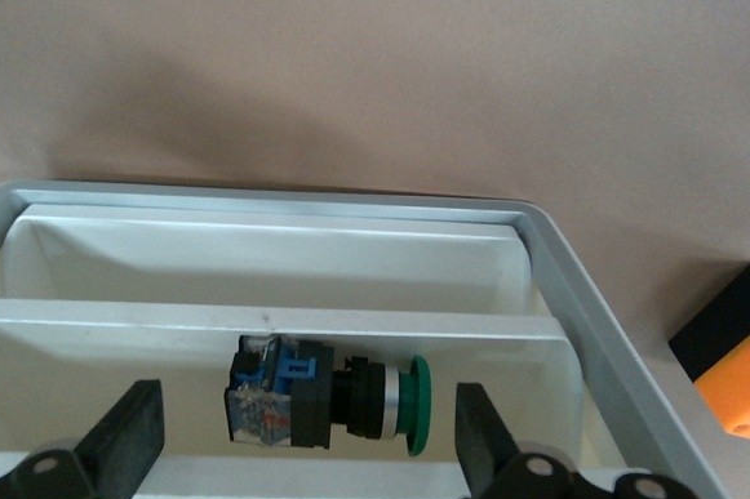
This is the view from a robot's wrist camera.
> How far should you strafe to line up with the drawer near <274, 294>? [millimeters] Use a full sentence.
The off-center distance of the drawer near <274, 294> from the gripper centerline is 26 millimeters to the left.
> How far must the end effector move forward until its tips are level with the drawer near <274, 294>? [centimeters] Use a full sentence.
The axial distance from the jaws to the drawer near <274, 294> is 10.8 centimeters.
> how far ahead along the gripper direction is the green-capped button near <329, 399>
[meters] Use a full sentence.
Projected onto the approach axis, the distance from the fingertips to the green-capped button near <329, 399> comes to 0.021 meters.
